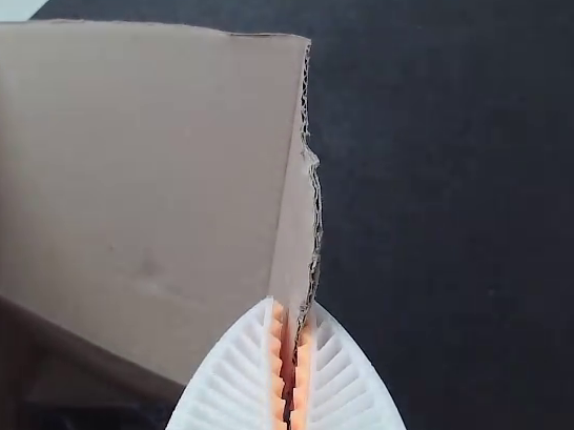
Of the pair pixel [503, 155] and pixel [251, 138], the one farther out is pixel [503, 155].
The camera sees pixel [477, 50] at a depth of 42.0cm.
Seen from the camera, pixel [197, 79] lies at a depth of 18.7cm.
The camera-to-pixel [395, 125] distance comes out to 38.4cm.
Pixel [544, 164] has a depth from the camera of 34.4cm.
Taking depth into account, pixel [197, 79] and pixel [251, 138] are 2.8cm apart.
